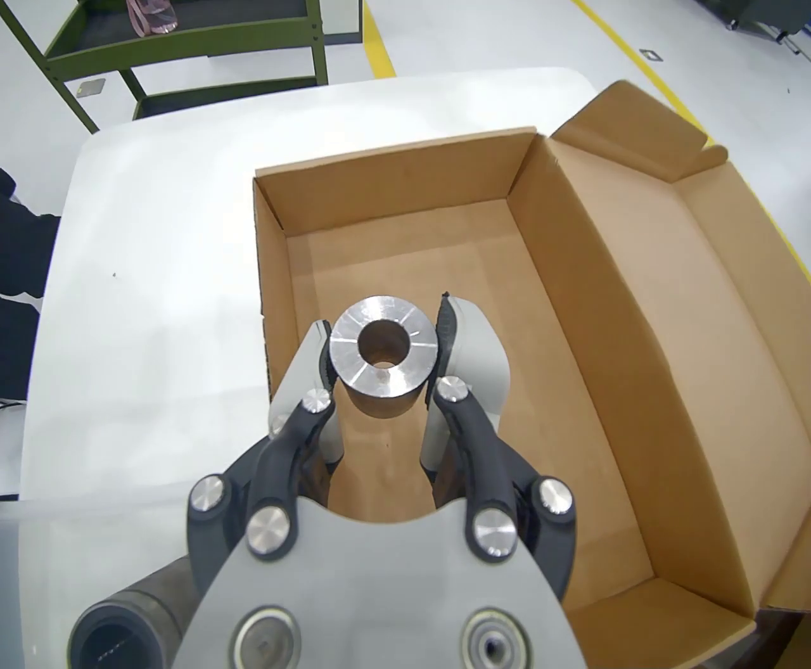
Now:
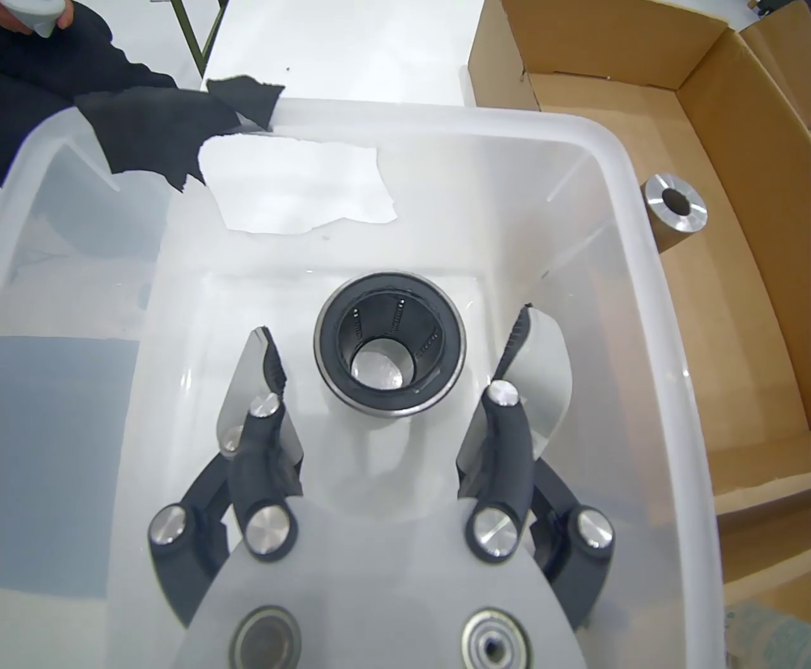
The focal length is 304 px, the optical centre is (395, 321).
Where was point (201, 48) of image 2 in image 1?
hidden
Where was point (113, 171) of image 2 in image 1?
out of view
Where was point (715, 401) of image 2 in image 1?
hidden
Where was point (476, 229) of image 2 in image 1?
hidden
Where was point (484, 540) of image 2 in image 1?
on the gripper
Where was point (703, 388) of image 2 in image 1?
hidden
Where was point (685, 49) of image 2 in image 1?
[494, 165]
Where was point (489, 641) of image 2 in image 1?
on the gripper
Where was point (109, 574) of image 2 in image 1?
out of view
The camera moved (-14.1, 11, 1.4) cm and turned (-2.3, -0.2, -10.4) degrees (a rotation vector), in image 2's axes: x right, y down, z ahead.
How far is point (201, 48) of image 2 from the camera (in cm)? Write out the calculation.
In image 1: hidden, so can't triangulate
Estimated depth ~ 82.5 cm
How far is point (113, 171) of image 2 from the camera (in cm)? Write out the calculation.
In image 1: out of view, so can't triangulate
Estimated depth ~ 10.8 cm
